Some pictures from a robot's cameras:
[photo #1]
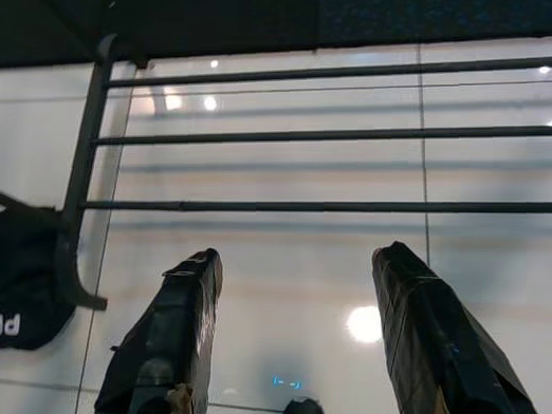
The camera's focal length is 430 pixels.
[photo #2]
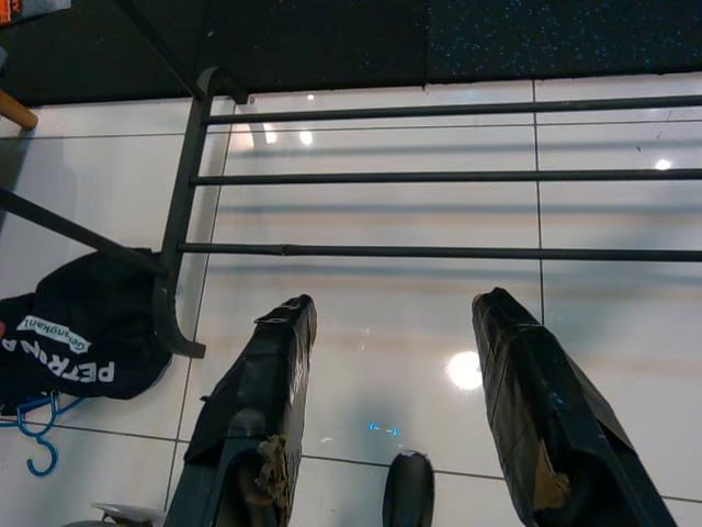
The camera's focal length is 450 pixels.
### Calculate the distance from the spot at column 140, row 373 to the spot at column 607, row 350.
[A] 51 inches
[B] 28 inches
[B]

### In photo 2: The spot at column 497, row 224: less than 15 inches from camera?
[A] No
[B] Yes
[A]

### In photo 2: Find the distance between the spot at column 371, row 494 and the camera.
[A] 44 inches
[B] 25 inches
[B]

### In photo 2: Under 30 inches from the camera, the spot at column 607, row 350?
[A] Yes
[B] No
[A]

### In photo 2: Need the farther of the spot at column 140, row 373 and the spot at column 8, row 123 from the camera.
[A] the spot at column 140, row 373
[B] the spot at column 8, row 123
[B]

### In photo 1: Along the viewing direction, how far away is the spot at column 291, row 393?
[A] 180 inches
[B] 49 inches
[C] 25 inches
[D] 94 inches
[C]

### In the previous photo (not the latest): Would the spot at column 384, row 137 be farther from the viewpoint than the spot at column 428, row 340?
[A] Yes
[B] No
[A]

